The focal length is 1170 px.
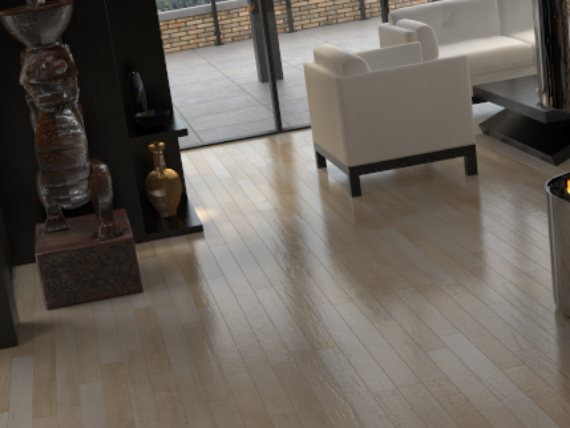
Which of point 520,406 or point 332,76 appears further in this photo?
point 332,76

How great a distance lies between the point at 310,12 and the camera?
9.54m

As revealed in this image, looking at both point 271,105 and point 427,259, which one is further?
point 271,105

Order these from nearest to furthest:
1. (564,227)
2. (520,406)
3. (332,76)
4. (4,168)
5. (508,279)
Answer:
(520,406)
(564,227)
(508,279)
(4,168)
(332,76)

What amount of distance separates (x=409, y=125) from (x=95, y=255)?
7.62 ft

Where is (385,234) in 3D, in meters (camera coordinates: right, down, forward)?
(0.55, 0.12, 6.48)

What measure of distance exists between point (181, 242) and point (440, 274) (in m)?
1.79

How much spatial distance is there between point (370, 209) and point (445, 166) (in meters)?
0.97

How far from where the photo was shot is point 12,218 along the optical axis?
680 cm

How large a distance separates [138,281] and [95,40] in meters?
1.51

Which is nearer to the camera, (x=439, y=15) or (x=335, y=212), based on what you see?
(x=335, y=212)

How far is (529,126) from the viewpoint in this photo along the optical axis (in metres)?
8.01

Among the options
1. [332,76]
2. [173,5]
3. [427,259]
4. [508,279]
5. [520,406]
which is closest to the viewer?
[520,406]

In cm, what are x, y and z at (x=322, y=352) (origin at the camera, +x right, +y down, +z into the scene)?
(15, 58, 494)

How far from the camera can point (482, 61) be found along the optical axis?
8.89 meters

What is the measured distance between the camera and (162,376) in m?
4.90

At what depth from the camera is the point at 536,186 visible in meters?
7.01

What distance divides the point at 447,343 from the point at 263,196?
9.90 feet

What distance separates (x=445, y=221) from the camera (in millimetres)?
6574

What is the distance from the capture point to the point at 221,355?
16.6 ft

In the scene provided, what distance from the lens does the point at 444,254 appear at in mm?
6006

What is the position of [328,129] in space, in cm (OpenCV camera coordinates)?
(28, -54, 763)

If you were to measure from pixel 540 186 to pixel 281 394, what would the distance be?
117 inches
